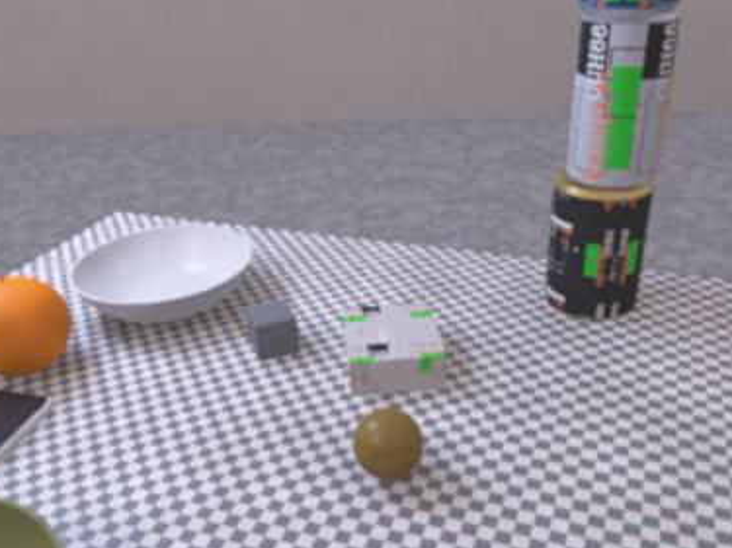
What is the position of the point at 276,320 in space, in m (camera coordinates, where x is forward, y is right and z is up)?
(0.542, -0.068, -0.036)

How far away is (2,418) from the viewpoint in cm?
48.8

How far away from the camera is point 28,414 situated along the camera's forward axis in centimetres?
49.1

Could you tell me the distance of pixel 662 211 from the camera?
2499 millimetres

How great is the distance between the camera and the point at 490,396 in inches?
19.76

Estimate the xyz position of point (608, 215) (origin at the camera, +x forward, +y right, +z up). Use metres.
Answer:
(0.540, 0.179, 0.043)

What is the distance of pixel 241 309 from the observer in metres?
0.629

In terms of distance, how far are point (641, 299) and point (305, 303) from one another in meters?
0.286

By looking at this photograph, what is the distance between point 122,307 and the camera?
0.562 m

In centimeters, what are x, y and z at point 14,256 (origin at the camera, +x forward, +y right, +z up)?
(240.2, -118.4, 5.8)

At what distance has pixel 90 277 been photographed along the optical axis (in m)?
0.638

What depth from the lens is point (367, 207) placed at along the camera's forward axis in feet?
8.707

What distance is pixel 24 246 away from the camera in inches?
97.34
